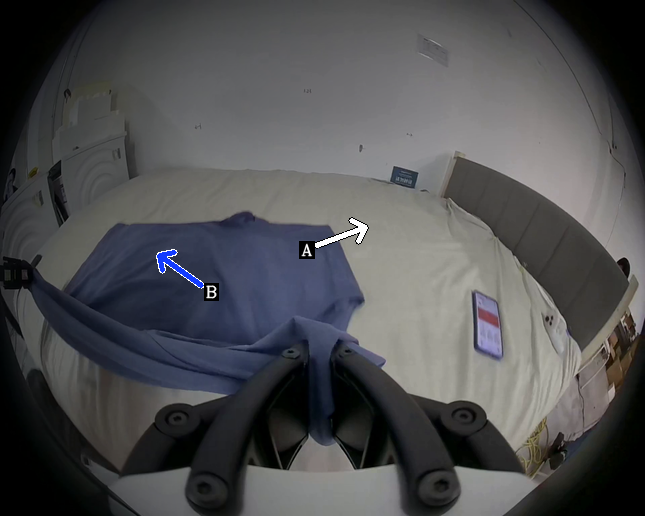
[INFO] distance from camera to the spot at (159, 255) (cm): 29
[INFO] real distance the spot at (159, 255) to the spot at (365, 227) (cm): 50
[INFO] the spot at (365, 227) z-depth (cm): 50
